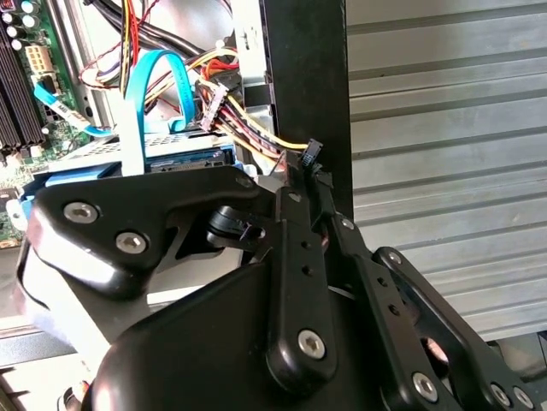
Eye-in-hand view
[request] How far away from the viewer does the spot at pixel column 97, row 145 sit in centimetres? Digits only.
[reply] 22.1
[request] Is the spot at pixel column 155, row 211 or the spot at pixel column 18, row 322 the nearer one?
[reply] spot at pixel column 155, row 211
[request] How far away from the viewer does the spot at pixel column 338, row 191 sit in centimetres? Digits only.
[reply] 17.6
